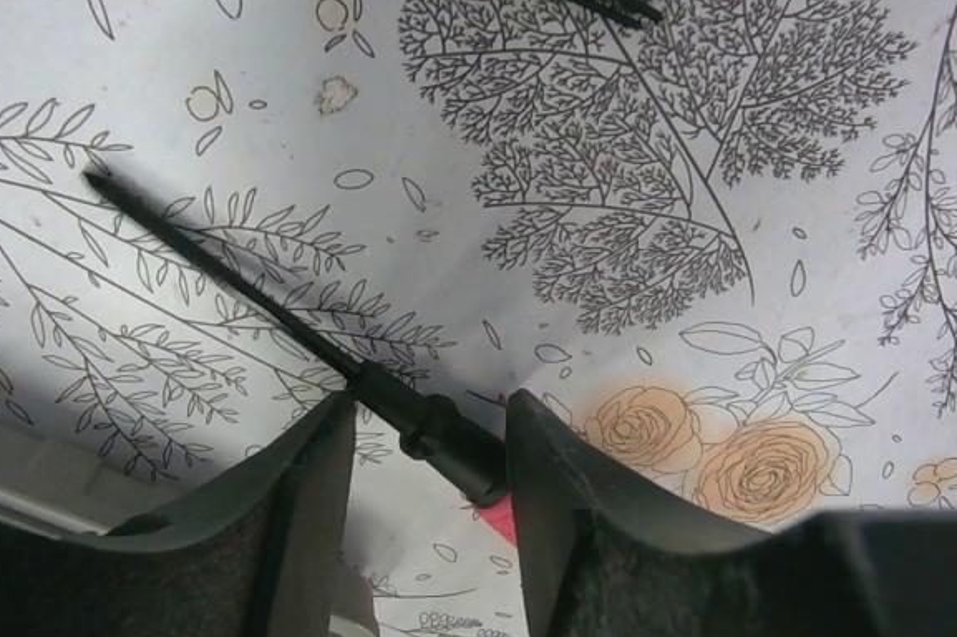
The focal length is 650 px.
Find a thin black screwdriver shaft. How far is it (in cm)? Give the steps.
Pixel: (103, 184)
Edge pixels: (87, 173), (358, 375)
Size in pixels = sqrt((358 - 87)**2 + (375 - 173)**2) = 338 px
Physical size ~ 6.6 cm
Depth = focal length * physical size / size in pixels = 650 * 6.6 / 338 = 12.7 cm
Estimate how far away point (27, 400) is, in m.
0.14
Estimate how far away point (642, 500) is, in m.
0.08
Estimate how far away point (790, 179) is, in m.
0.13
